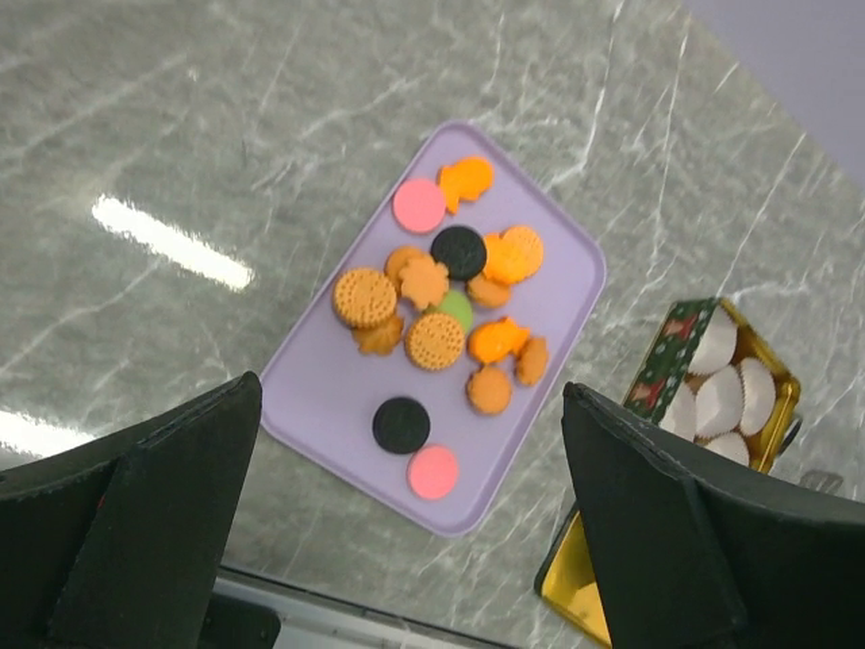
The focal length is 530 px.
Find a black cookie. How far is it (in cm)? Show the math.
Pixel: (457, 246)
Edges: (442, 230), (478, 272)
Apparent span = √((478 - 442)² + (272 - 230)²) = 55 px
Real span ≈ 4.6 cm
Distance = focal length · real span / apparent span = 530 · 4.6 / 55 = 44.3 cm
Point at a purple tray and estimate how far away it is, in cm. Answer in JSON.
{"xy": [326, 391], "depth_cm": 40.5}
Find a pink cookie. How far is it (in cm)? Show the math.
Pixel: (419, 199)
Edges: (418, 179), (418, 233)
Apparent span = 233 - 179 = 54 px
Real span ≈ 4.5 cm
Distance = focal length · real span / apparent span = 530 · 4.5 / 54 = 44.2 cm
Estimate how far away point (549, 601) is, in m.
0.481
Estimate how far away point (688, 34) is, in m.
0.606
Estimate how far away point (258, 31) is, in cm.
39.6
